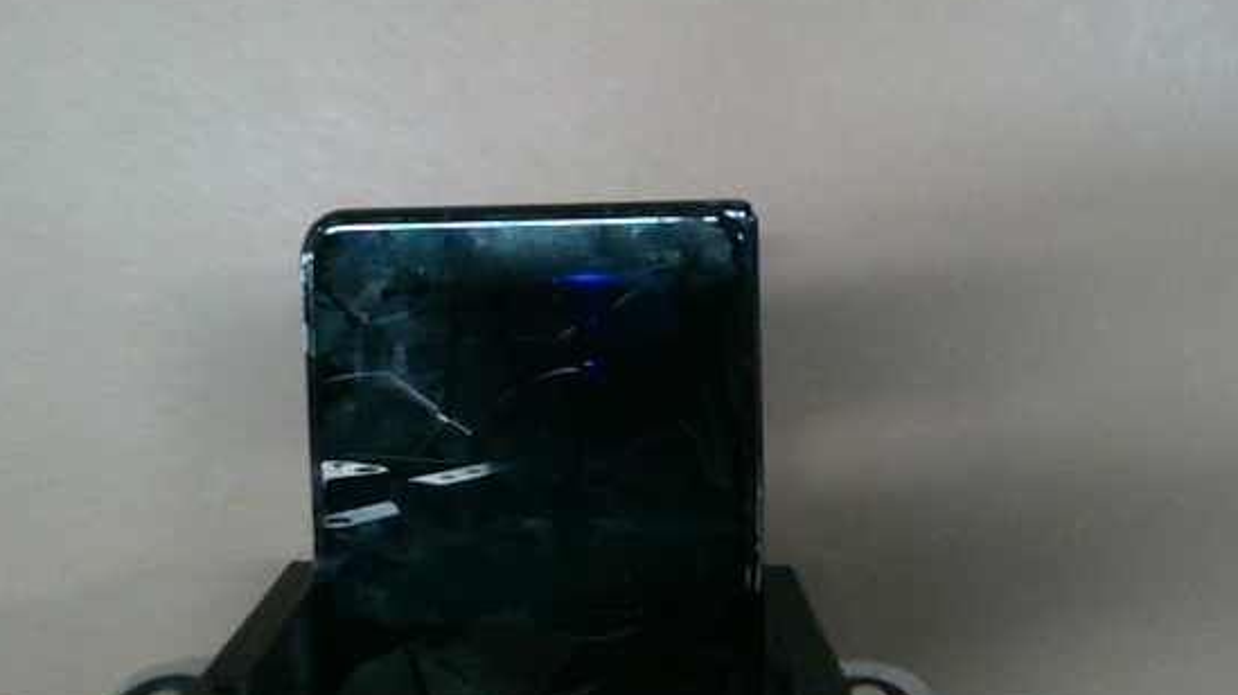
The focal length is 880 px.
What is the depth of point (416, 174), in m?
0.188
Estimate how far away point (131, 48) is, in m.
0.181
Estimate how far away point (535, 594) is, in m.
0.131
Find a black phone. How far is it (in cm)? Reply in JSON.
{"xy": [535, 375], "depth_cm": 12.9}
